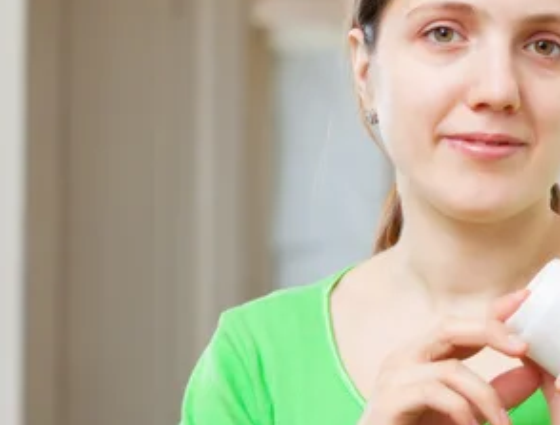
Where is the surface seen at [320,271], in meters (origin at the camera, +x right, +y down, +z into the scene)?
(0.11, 0.16, 4.34)

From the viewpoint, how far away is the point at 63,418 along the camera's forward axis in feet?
13.0

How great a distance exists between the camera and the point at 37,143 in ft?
12.9

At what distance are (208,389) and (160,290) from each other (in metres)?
2.86

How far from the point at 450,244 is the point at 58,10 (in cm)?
291

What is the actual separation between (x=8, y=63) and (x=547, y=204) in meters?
1.86

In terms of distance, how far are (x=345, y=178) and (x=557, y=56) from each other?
3.19 m

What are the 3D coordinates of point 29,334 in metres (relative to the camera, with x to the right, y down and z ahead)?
(-0.60, 0.29, 3.90)

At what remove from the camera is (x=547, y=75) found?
3.59 feet

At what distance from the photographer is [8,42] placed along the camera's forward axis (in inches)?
114

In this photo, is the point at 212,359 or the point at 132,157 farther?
the point at 132,157

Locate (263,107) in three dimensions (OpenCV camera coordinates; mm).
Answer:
(-44, -290, 4528)

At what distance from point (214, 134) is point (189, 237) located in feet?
0.88

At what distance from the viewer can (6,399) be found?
9.34ft

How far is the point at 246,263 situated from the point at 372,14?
3.12m

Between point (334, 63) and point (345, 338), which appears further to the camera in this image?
point (334, 63)

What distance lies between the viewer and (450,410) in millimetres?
913

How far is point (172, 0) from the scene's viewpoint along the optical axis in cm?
414

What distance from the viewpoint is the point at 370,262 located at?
1292mm

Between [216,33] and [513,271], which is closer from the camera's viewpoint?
[513,271]

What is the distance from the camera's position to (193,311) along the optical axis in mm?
4045
